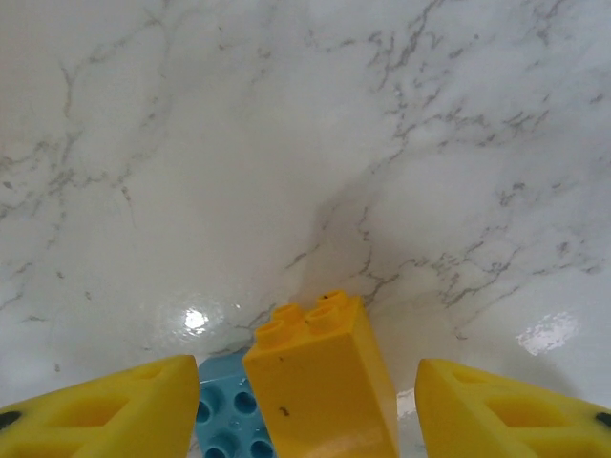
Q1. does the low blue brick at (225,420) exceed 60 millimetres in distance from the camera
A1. yes

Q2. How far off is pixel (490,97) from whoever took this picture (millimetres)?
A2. 109 millimetres.

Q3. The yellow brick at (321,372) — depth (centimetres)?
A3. About 9.5 centimetres.

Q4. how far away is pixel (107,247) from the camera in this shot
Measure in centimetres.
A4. 14.2 centimetres from the camera.

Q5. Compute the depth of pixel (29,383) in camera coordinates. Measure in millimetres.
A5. About 159 millimetres from the camera.

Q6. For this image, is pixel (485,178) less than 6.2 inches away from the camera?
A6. yes

